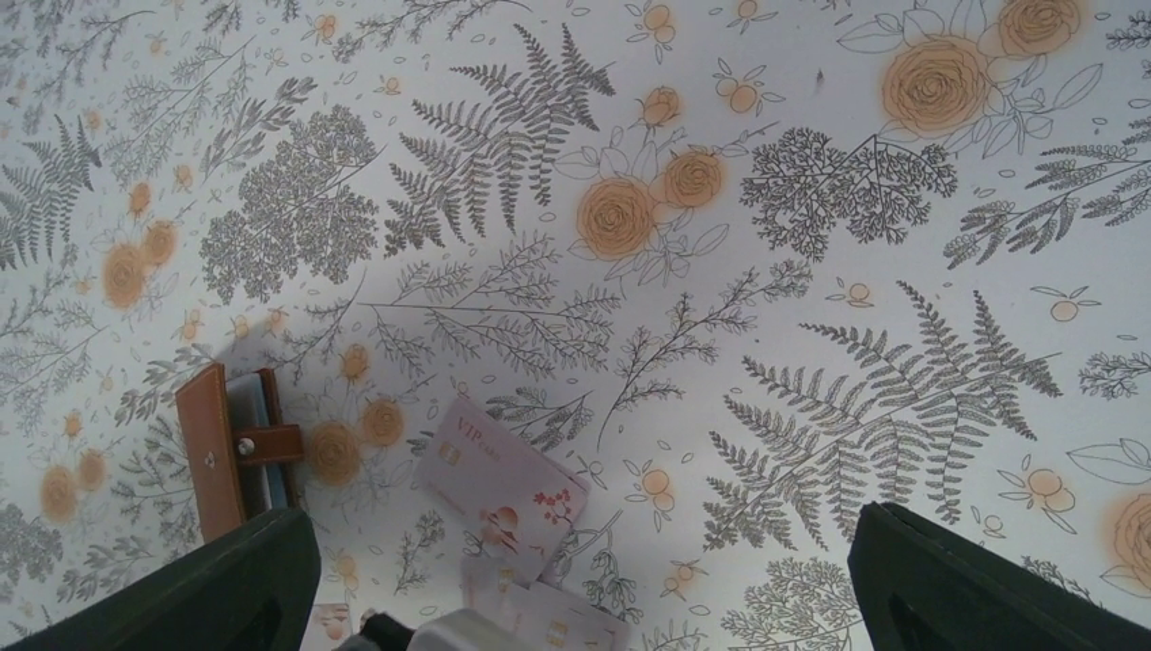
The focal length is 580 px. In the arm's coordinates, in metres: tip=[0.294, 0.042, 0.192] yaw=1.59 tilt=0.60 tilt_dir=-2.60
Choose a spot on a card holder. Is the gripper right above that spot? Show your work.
Card holder: pixel (230, 450)
Where the gripper would land: (725, 428)
Gap right in the picture ≈ -0.265 m
Gap up in the picture ≈ -0.017 m
Picture right, in the arm's axes = (cos(yaw), sin(yaw)) = (cos(1.59), sin(1.59)) = (-0.019, 1.000)
Picture up, in the arm's axes = (-sin(yaw), cos(yaw)) = (-1.000, -0.019)
Move = gap right × picture right + gap up × picture up = -0.265 × (-0.019, 1.000) + (-0.017) × (-1.000, -0.019) = (0.022, -0.265) m
Goal = tip + move = (0.294, 0.042) + (0.022, -0.265) = (0.316, -0.223) m
Distance to move = √(0.022² + (-0.265)²) = 0.266 m
Lined up (within 0.02 m)? 0.266 ≥ 0.02, so no
